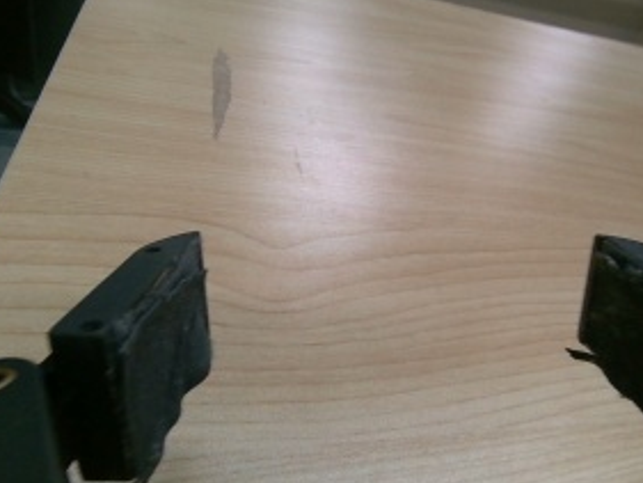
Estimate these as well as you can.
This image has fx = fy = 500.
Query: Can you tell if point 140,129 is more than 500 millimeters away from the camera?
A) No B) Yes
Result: A
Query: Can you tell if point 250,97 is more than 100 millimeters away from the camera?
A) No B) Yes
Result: B
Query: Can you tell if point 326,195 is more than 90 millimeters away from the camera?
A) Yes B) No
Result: A
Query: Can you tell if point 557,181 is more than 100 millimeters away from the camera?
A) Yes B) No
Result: A
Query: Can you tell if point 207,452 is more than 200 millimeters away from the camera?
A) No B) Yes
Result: A
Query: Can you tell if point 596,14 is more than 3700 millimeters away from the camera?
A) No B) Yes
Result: A
